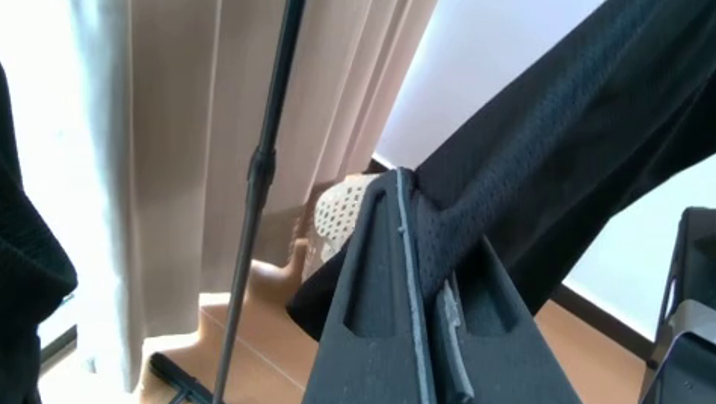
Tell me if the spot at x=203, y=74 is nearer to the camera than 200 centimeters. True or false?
true

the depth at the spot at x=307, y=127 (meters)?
It's 1.135 meters away.

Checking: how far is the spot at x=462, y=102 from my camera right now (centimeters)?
It's about 156.5 centimeters away.

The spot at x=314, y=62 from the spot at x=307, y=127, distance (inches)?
Around 7.0 inches.

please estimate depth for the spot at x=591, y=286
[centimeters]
Maybe 161.9 centimeters.

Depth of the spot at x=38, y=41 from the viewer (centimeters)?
About 52.8 centimeters.

